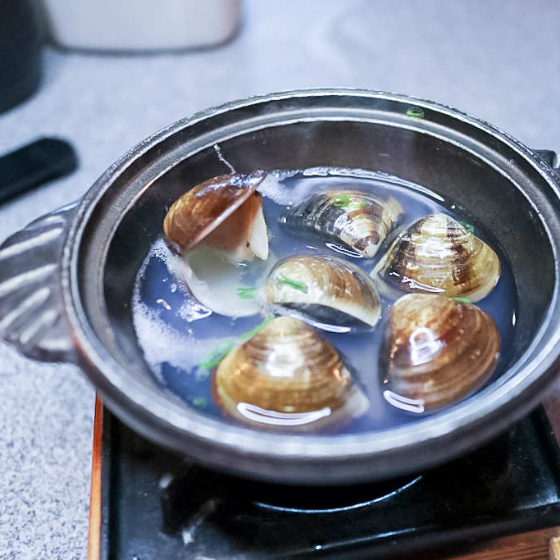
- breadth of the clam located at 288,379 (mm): 42
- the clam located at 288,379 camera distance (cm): 23.8
